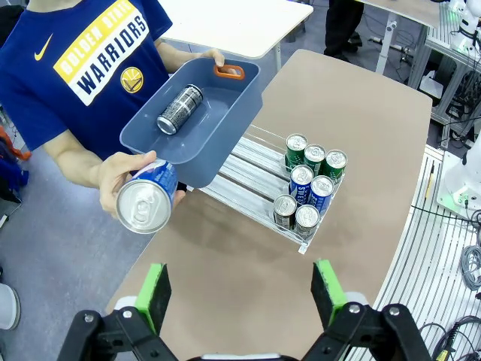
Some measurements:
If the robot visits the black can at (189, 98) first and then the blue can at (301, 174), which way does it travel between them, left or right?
right
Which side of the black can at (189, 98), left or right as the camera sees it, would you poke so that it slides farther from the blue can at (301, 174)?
right
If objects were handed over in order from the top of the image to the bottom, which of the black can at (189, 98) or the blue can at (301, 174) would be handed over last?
the blue can
